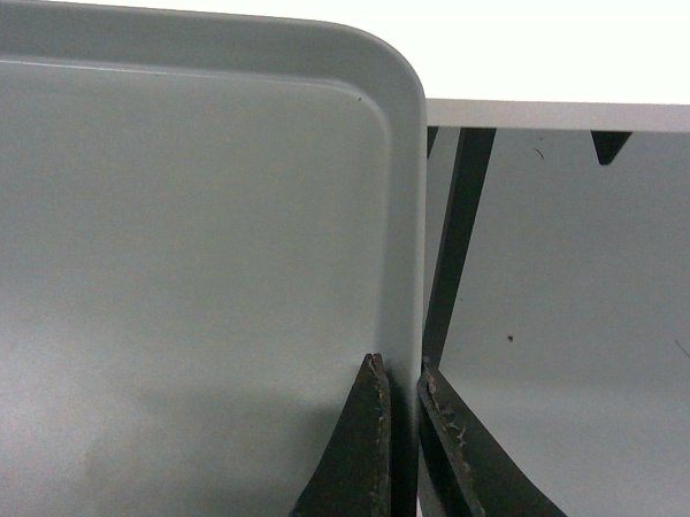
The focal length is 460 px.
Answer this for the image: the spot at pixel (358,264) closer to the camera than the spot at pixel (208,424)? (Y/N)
N
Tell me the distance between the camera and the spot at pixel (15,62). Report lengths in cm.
15.8 centimeters
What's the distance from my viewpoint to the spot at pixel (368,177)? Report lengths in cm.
14.0 centimeters
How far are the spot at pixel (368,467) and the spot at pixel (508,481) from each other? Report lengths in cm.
2.0 centimeters
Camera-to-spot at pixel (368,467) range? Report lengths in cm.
6.7 centimeters
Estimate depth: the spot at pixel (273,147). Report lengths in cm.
14.5 centimeters
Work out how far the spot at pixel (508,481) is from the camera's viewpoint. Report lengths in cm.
6.5 centimeters
